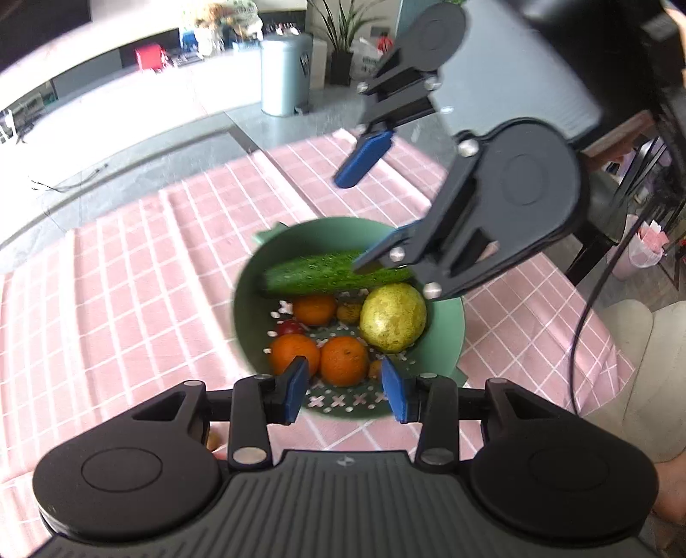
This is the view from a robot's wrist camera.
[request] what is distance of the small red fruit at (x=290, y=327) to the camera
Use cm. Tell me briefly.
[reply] The distance from the camera to the small red fruit at (x=290, y=327) is 29.9 centimetres.
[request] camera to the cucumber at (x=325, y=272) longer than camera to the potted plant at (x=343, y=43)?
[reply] No.
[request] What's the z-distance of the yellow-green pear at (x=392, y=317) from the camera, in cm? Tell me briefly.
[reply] The yellow-green pear at (x=392, y=317) is at a depth of 27.6 centimetres.
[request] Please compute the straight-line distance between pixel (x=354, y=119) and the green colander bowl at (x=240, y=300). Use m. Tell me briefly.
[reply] As the crow flies, pixel (x=354, y=119) to the green colander bowl at (x=240, y=300) is 1.468 metres.
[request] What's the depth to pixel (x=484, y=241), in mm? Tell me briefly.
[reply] Relative to the camera, pixel (x=484, y=241) sits at a depth of 126 millimetres.
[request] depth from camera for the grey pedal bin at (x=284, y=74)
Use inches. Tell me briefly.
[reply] The grey pedal bin at (x=284, y=74) lies at roughly 47.7 inches from the camera.
